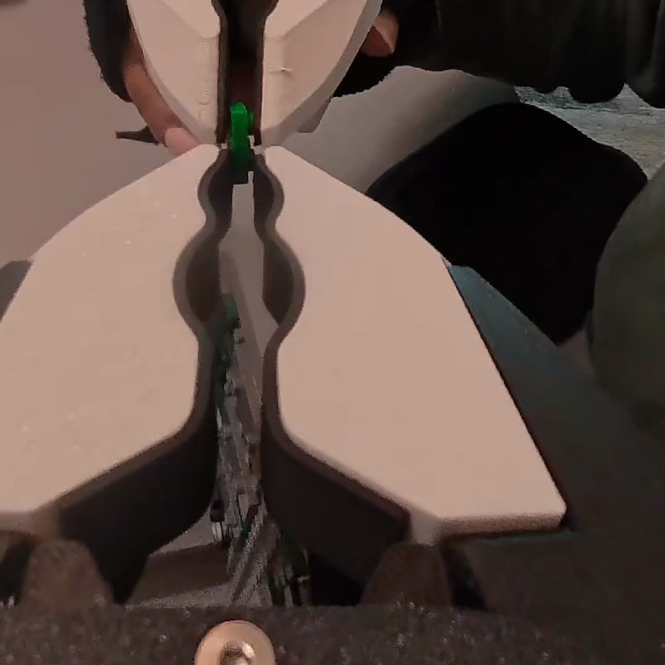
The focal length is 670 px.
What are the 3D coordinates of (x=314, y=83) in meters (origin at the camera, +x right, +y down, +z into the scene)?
(-0.004, -0.053, 0.134)

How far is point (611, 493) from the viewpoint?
7.4 cm

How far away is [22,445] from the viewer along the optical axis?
0.069m

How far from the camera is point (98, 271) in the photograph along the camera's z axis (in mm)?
90

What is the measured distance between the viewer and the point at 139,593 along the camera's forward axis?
0.269 meters

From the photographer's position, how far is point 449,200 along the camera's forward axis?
37.9cm

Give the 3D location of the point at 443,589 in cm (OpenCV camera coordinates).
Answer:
(0.9, 2.1, 6.5)

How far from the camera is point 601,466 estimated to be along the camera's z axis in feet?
0.251

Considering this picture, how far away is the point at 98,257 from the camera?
0.091m

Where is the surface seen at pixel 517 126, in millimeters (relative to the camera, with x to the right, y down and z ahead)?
(113, -134, 421)

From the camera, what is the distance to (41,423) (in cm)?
7.1

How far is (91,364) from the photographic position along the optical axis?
7.8cm
